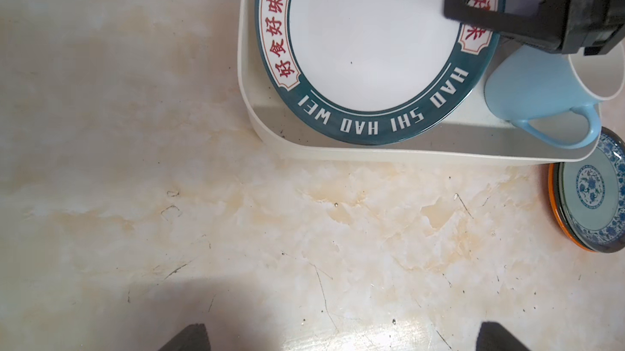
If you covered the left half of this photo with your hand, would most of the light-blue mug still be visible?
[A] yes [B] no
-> [A]
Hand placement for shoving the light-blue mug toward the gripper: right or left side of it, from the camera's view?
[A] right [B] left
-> [A]
